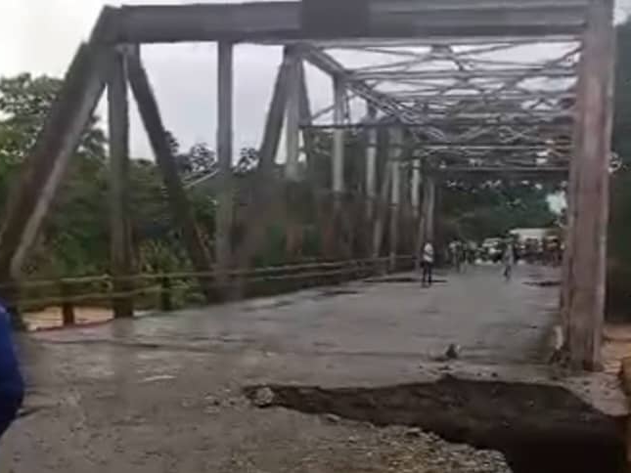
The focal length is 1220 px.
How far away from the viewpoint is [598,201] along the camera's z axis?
12009mm

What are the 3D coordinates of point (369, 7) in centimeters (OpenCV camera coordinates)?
(60, -254, 1346)

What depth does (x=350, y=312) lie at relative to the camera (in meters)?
19.8

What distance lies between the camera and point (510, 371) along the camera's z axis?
11159 millimetres

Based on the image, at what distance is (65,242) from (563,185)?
27.7 m

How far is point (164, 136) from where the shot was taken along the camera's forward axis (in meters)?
16.7

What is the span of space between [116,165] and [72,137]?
156 cm

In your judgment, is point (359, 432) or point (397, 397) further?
point (397, 397)

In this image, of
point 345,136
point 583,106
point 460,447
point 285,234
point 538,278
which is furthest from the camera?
point 538,278

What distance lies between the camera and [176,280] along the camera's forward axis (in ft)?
61.8

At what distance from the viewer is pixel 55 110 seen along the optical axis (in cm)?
1487

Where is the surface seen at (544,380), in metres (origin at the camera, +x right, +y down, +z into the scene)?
(1.99, 1.26, 10.61)

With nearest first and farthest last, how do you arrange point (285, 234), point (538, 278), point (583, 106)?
point (583, 106), point (285, 234), point (538, 278)

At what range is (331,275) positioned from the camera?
28987 mm

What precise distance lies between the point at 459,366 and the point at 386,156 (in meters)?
24.4

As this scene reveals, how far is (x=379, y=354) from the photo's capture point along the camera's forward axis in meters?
12.7

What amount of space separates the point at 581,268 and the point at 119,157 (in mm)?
6918

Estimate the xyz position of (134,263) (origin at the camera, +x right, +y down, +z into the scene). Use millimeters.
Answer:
(-2541, 378, 17063)

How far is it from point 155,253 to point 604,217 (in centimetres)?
1114

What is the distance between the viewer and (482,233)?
6337cm

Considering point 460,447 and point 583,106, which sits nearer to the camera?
point 460,447

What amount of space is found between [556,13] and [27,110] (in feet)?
46.0

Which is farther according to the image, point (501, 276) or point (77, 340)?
point (501, 276)
